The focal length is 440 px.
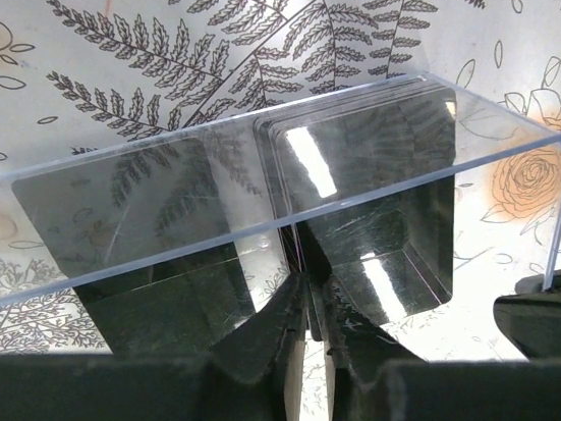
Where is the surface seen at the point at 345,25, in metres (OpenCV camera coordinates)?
(0.019, -0.053, 0.127)

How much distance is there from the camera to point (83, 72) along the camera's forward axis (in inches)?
4.75

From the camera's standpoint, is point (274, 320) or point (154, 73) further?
point (154, 73)

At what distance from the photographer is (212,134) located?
0.431ft

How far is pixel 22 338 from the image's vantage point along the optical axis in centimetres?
15.9

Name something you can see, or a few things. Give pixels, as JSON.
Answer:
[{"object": "clear acrylic rectangular card holder", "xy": [508, 180]}]

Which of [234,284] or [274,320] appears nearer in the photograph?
[274,320]

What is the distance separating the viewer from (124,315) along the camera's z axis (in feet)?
0.54

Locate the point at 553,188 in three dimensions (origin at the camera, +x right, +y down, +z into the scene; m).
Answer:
(0.115, -0.010, 0.174)

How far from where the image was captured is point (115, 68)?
12.2 cm

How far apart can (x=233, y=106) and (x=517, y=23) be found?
0.10 meters

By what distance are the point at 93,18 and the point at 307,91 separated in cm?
6.0

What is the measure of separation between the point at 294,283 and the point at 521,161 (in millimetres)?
105

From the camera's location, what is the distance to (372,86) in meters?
0.14

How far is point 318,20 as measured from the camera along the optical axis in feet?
0.41

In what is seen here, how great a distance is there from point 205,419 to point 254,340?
0.161 ft

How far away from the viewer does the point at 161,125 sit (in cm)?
13.1

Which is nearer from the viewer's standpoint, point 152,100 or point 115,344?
point 152,100
